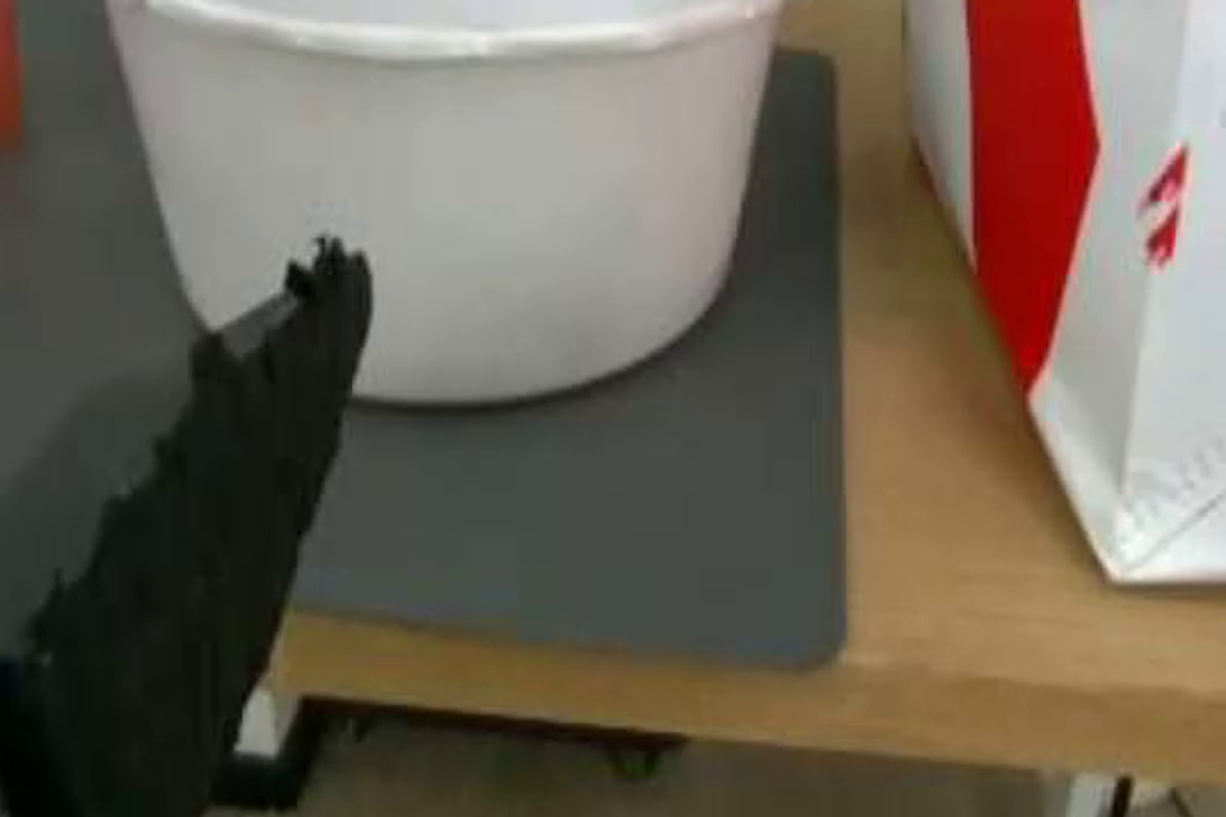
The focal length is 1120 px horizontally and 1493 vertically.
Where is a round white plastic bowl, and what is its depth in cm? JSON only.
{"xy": [465, 56], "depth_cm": 26.8}
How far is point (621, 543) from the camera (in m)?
0.29
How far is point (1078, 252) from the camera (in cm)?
28.8
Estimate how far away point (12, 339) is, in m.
0.35
